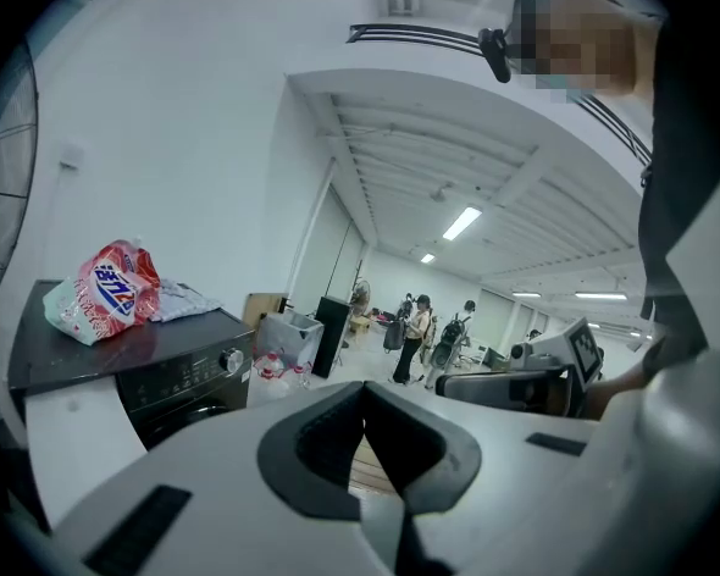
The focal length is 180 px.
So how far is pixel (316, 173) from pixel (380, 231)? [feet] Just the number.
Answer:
10
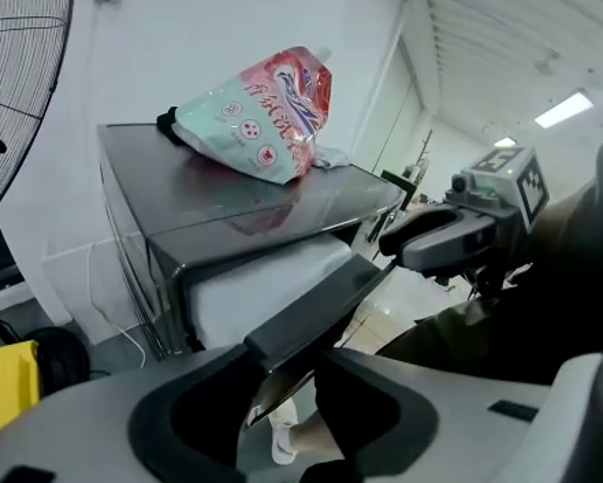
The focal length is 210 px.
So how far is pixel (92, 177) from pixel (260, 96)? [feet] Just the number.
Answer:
2
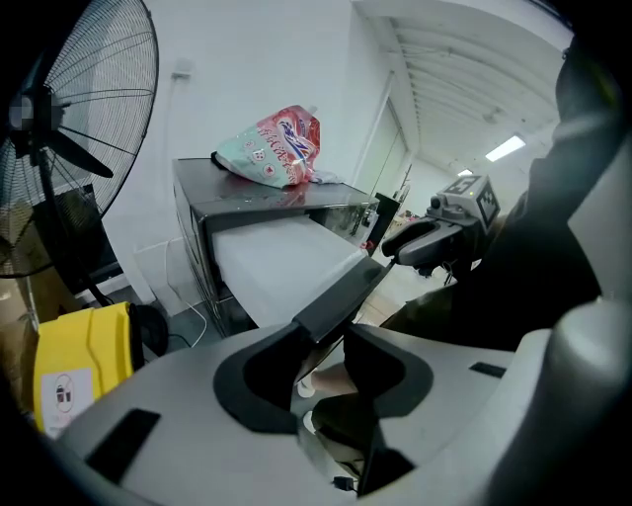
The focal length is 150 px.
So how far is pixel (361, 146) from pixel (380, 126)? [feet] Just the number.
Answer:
3
